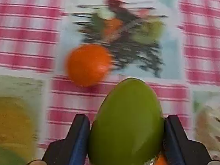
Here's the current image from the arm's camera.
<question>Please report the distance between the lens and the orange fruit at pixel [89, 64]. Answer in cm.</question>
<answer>18.0 centimetres</answer>
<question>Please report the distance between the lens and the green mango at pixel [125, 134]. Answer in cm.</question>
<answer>10.2 centimetres</answer>
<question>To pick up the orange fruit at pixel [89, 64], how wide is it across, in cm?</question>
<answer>3.7 centimetres</answer>
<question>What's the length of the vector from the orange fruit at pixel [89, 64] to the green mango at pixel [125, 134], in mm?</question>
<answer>87 millimetres</answer>
